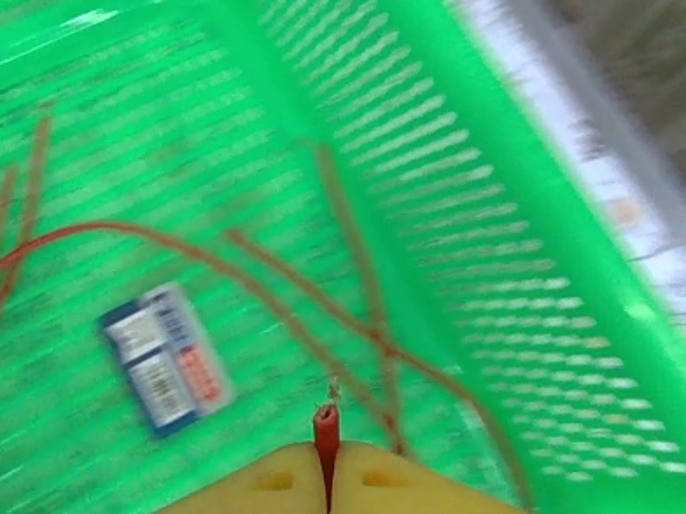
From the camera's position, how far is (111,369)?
26.8 cm

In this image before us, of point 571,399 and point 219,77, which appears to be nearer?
point 571,399

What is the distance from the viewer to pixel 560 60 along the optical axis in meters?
0.40

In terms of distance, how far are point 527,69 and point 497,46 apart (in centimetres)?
1.9

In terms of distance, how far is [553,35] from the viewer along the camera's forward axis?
0.40m

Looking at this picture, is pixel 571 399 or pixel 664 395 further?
pixel 571 399

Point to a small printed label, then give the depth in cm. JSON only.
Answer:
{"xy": [165, 359], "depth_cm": 27.0}

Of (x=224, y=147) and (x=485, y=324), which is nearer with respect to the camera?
(x=485, y=324)

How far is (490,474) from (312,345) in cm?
8.8

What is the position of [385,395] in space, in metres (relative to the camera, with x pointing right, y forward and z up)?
(0.017, 0.281, -0.056)

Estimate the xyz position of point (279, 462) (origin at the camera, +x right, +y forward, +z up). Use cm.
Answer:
(-0.8, 8.5, -2.5)

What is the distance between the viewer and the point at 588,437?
24.4 cm

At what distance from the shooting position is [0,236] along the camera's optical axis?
27.2cm

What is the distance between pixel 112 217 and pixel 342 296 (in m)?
0.10

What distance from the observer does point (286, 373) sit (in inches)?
10.95

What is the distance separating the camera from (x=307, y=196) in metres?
0.30

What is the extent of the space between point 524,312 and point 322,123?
120mm

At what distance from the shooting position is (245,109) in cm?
30.4
